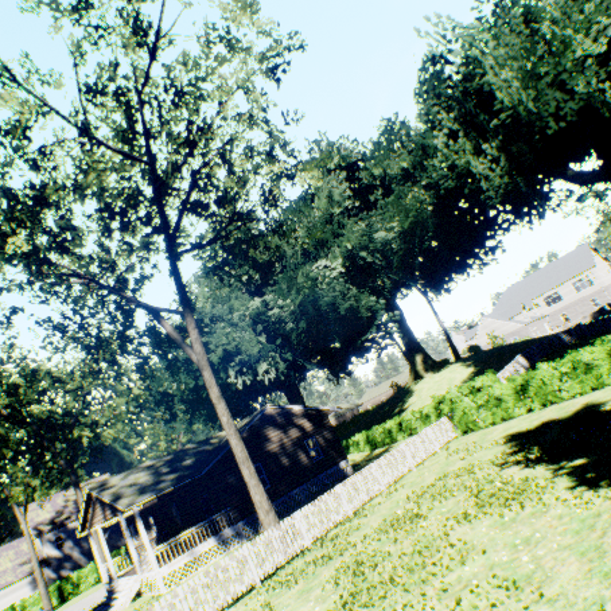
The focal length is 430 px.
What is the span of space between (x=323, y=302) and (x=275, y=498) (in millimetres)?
15060

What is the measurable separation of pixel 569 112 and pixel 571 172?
12.9 m

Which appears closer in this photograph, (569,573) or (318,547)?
(569,573)

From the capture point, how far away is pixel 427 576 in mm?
8883

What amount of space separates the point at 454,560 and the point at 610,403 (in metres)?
11.0

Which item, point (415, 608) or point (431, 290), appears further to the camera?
point (431, 290)

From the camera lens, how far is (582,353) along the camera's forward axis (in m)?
19.8

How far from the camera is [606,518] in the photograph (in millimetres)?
8170

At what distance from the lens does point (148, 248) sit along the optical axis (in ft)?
66.1

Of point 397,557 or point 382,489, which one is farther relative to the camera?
point 382,489

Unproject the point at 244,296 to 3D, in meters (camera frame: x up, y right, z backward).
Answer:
(0.73, -5.65, -39.02)

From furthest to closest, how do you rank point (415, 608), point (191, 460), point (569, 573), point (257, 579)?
point (191, 460), point (257, 579), point (415, 608), point (569, 573)

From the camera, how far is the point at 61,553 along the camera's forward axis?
160ft

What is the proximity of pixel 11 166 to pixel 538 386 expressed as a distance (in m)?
24.9

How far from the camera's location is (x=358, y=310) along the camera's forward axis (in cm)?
3818

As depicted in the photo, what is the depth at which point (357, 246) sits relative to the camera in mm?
38445

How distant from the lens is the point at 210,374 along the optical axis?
18.4 m

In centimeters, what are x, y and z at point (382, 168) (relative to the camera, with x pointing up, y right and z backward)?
(1449, 815, -4708)

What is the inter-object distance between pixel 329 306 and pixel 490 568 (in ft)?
89.1

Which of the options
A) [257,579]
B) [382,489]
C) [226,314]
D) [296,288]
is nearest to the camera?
[257,579]

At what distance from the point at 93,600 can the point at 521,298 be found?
78063 mm

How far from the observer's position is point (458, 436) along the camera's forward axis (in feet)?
79.2

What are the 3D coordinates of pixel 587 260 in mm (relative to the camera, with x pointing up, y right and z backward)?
(7227, 46122, -73156)
